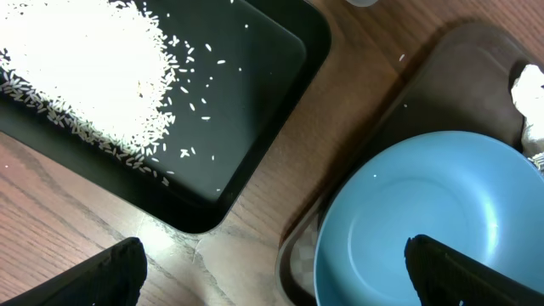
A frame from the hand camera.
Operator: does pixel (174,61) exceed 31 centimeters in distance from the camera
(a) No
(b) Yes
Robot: a
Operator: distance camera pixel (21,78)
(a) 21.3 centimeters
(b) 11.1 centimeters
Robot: a
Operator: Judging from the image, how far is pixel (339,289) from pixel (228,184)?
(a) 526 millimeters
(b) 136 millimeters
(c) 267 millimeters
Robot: b
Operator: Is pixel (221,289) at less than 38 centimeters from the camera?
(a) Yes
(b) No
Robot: a
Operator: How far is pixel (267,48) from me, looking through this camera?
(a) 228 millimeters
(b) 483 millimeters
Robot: a
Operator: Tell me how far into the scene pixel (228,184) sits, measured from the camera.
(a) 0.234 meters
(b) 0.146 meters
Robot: a
